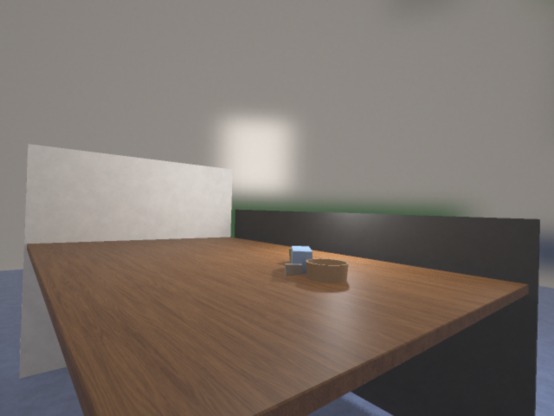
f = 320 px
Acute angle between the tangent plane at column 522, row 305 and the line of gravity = 0 degrees
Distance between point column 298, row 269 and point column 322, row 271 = 117 mm
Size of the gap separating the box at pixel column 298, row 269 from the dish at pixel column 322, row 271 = 19 mm
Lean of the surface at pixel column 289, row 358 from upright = 90 degrees
